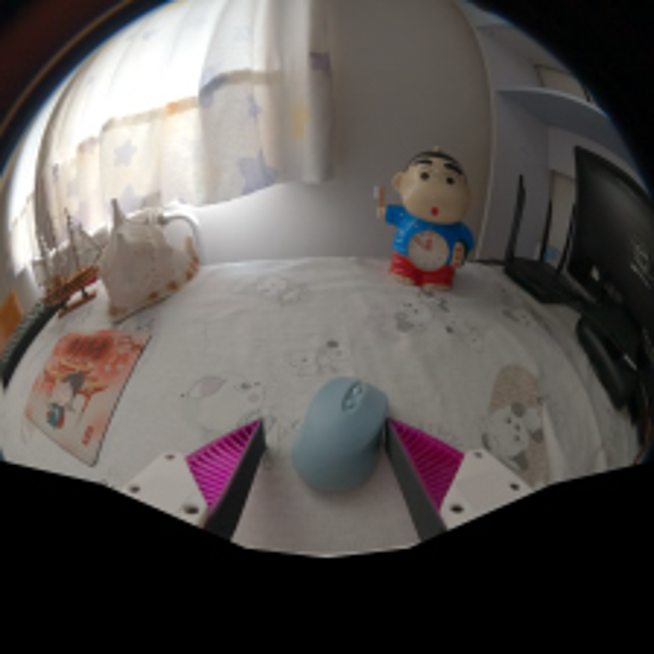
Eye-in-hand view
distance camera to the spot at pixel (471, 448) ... 17.7cm
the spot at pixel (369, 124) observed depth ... 47.0cm
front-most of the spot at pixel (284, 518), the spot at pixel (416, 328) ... the spot at pixel (284, 518)
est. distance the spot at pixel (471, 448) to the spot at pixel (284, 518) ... 16.2cm
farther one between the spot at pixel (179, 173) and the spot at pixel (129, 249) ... the spot at pixel (179, 173)
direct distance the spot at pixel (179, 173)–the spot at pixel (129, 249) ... 31.2cm
